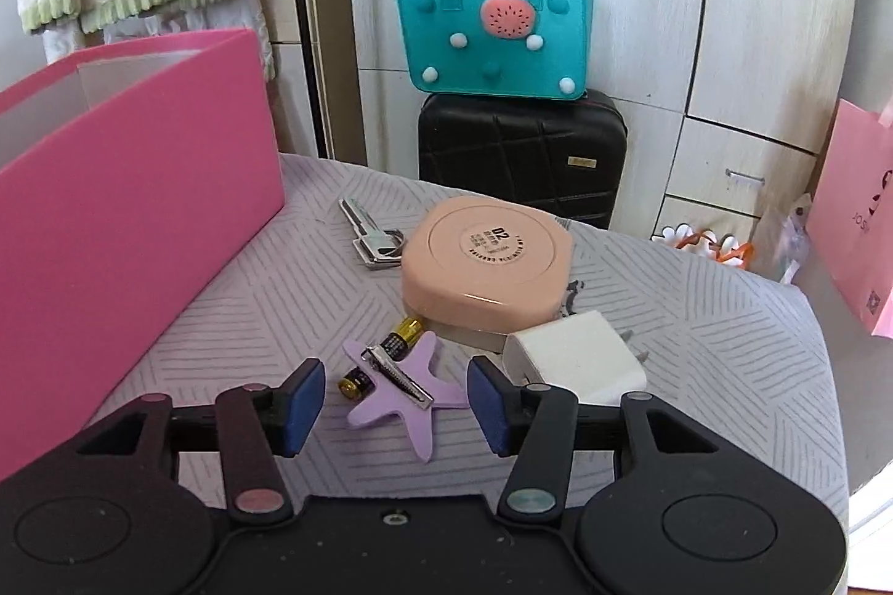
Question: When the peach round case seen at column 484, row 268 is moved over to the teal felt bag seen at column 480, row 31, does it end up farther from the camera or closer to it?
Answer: farther

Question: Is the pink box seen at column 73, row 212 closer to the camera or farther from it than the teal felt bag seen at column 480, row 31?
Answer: closer

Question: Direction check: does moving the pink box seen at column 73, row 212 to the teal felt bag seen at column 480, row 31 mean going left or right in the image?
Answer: right

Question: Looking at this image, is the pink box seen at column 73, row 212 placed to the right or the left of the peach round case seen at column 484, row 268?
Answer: left

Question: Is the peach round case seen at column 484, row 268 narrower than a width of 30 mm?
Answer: no

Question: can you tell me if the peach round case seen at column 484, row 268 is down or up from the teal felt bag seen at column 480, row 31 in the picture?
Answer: down

